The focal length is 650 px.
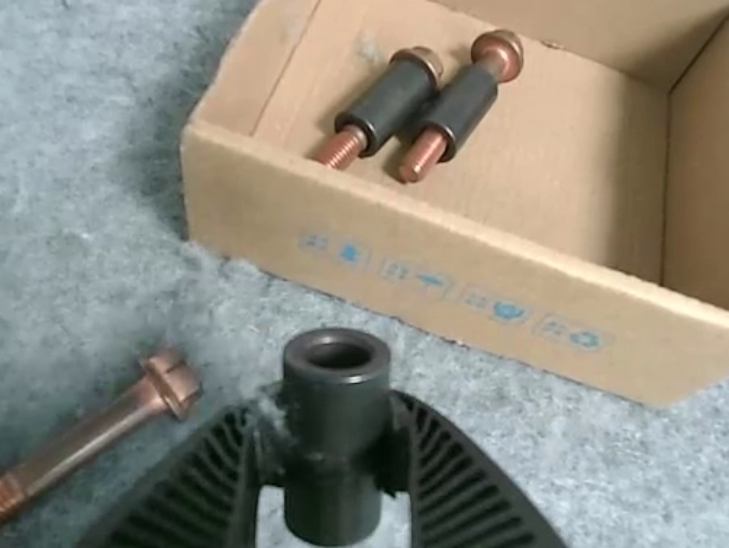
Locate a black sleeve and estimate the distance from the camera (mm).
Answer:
[334,434], 106 mm

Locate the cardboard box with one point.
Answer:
(468, 296)

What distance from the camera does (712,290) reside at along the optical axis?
0.633ft

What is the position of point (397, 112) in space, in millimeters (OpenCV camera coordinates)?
(11, -54, 218)

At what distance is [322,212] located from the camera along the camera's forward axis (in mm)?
161

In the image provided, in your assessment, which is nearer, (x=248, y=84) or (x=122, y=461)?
(x=122, y=461)

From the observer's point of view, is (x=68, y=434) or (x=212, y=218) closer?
(x=68, y=434)

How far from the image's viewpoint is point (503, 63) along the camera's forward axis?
24.1 cm

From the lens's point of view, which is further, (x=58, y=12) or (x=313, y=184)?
(x=58, y=12)

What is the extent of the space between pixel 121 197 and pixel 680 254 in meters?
0.180

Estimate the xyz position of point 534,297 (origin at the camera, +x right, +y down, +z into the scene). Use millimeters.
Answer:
(43, 6, 166)

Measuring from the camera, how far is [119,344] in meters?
0.176

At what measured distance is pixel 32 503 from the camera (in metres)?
0.151

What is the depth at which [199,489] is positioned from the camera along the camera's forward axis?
0.094 m

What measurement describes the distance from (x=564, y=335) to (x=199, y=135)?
0.107 m

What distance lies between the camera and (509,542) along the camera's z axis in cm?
8.7

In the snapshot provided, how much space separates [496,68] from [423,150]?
0.161 feet

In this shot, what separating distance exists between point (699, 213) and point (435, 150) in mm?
89

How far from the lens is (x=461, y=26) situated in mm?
266
